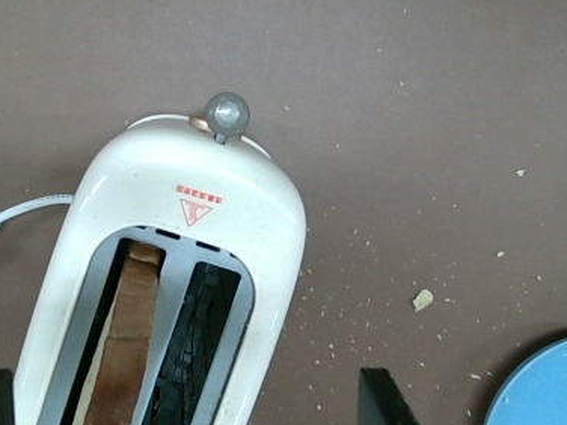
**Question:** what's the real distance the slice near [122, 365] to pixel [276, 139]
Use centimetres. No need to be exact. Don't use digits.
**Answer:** twenty-six centimetres

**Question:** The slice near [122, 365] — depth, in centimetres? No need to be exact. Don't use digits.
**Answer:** twenty-four centimetres

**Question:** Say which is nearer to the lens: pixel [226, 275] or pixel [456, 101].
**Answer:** pixel [226, 275]

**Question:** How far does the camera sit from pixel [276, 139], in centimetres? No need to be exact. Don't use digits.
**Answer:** forty-six centimetres

